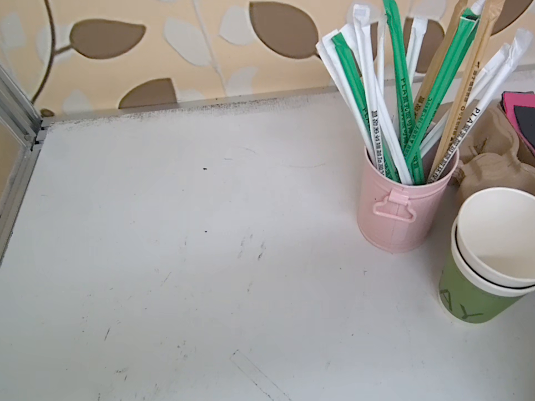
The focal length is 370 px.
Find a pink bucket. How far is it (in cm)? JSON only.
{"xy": [403, 215], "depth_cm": 39.1}
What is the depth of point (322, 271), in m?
0.44
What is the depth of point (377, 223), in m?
0.42
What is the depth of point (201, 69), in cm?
58.1
